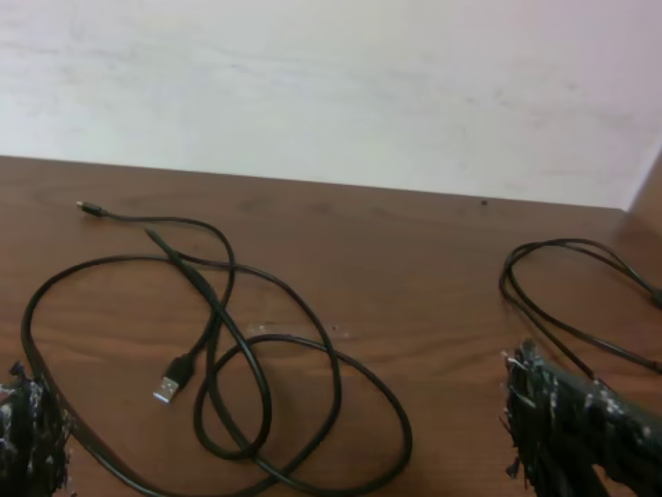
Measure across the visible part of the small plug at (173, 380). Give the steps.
Real span ≈ 3.4 cm
Edge pixels: (161, 399), (189, 357)
Apparent span = √((189 - 161)² + (399 - 357)²) = 50 px
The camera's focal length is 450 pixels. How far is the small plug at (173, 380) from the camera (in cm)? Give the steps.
Depth = focal length × real span / apparent span = 450 × 3.4 / 50 = 30.6 cm
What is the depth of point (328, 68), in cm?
54.6
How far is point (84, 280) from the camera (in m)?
0.387
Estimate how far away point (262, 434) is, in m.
0.275
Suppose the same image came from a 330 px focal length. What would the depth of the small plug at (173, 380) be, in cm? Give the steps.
Depth = focal length × real span / apparent span = 330 × 3.4 / 50 = 22.4 cm
